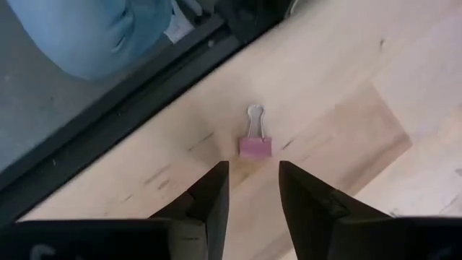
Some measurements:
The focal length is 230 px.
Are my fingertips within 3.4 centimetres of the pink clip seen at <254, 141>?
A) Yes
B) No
A
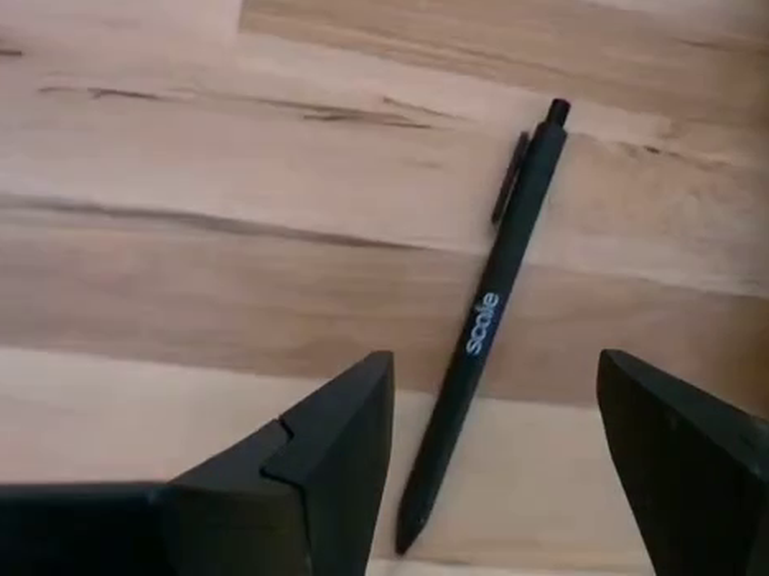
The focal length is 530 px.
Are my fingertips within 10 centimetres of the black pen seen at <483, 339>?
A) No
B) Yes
B
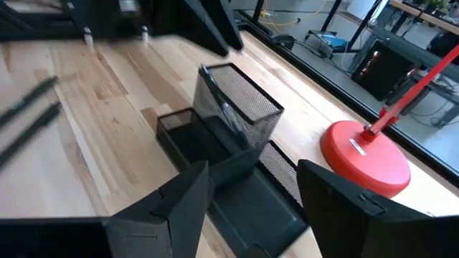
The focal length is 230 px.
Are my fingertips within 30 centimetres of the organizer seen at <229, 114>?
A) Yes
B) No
A
